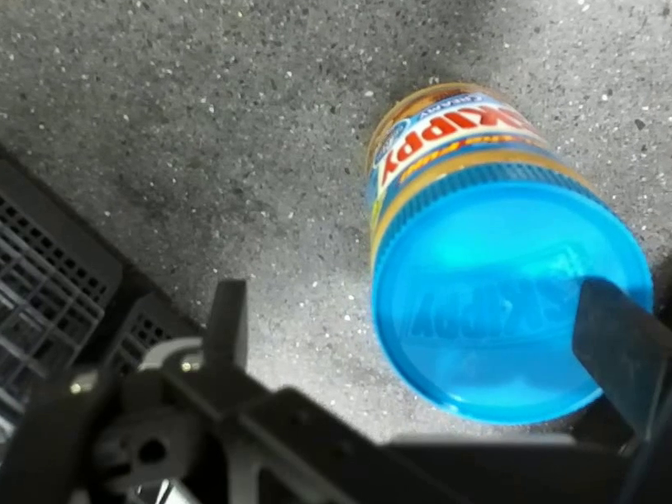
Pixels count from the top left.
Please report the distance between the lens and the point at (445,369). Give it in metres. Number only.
0.167
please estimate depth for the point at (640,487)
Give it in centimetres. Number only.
8.0
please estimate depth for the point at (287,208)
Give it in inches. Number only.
11.6
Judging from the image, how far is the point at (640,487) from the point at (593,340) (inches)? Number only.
3.2
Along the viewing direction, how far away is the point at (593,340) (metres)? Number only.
0.155
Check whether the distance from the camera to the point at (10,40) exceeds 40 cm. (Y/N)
N
